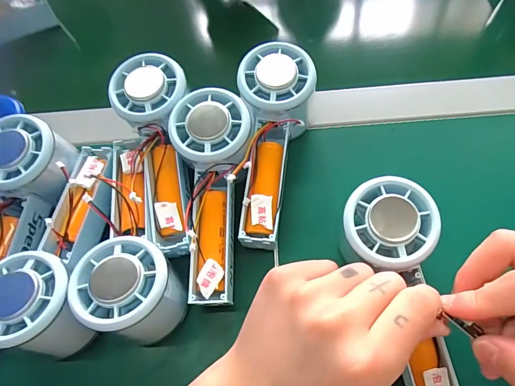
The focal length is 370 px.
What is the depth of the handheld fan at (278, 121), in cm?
28.9
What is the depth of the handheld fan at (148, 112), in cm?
27.4
